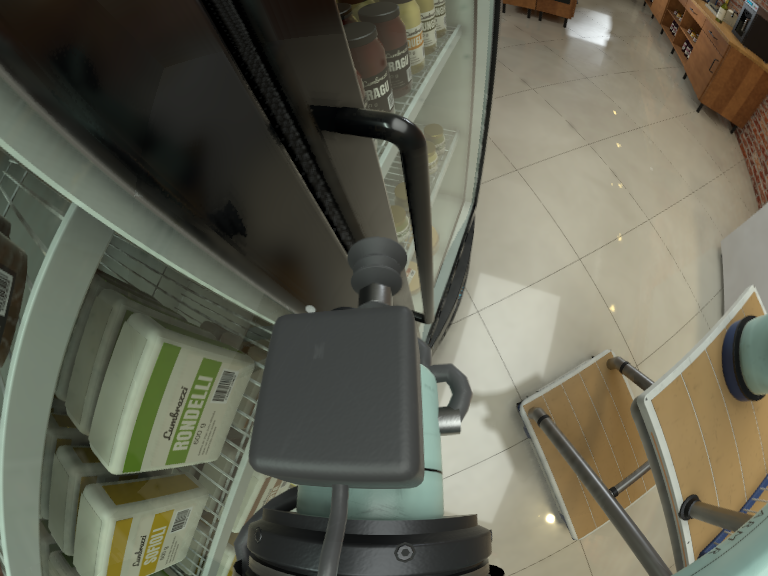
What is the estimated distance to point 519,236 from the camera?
1554 millimetres

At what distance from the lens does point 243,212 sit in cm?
10.7

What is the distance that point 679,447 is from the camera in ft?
1.143

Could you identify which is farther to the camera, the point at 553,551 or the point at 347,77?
the point at 553,551

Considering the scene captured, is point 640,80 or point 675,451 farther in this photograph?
point 640,80

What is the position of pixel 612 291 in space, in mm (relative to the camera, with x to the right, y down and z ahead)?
(1165, 18, 1377)

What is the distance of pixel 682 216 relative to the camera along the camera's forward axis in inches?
56.14

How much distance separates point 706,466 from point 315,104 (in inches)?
30.21

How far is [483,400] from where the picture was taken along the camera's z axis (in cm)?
132.5

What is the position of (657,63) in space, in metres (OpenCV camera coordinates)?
(2.867, -2.353, 1.948)

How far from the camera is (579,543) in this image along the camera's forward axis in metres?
0.995

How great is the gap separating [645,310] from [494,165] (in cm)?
117.2

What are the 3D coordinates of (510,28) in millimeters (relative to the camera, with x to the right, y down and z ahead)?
(1219, -2500, 2267)

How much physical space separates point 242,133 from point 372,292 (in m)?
0.071

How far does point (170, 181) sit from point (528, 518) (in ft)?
5.364

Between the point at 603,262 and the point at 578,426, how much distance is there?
0.857 meters

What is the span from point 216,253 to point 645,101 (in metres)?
3.198

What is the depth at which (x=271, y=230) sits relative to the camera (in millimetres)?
126

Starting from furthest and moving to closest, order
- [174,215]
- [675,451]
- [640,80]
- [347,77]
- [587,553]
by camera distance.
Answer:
[640,80]
[587,553]
[675,451]
[347,77]
[174,215]

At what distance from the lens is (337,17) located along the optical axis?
10.6cm

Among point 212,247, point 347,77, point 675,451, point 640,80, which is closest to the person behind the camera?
point 212,247

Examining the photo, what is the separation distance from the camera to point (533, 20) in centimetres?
231.0

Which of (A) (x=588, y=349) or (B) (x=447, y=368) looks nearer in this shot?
(B) (x=447, y=368)
